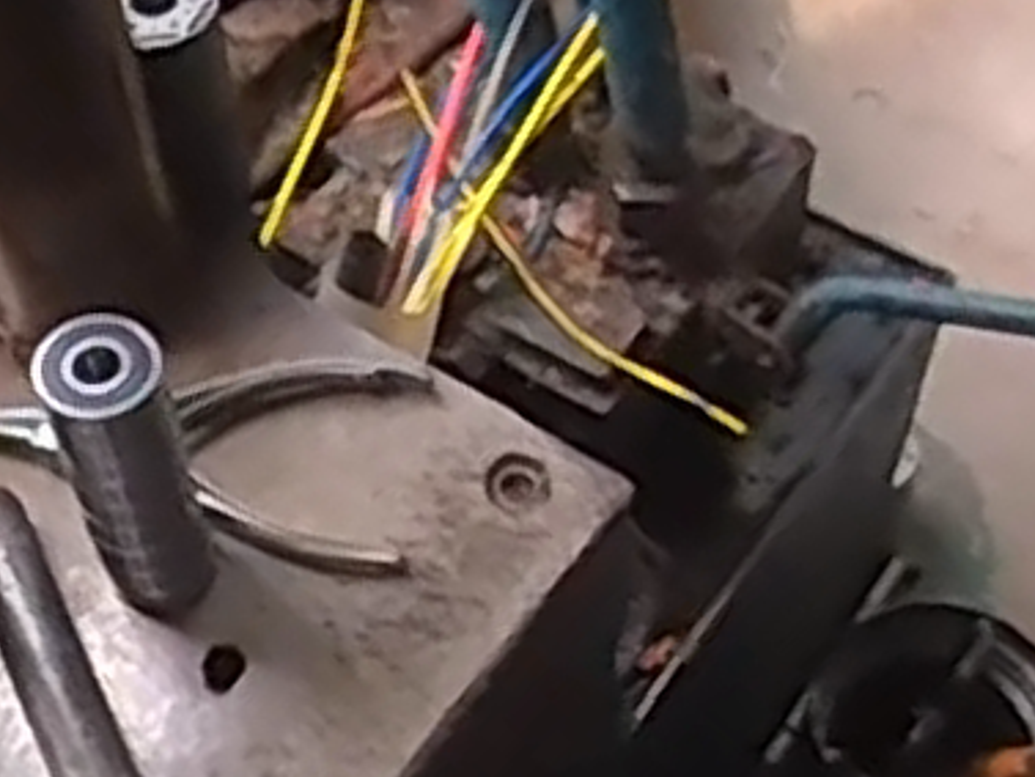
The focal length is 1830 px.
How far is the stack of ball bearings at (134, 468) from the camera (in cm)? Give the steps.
Edge pixels: (71, 318), (187, 617)
Physical span: about 8.6 cm
Span in the image = sqrt((187 - 71)^2 + (617 - 318)^2) = 321 px
Distance = focal length * physical span / span in the image = 1830 * 8.6 / 321 = 49.0 cm
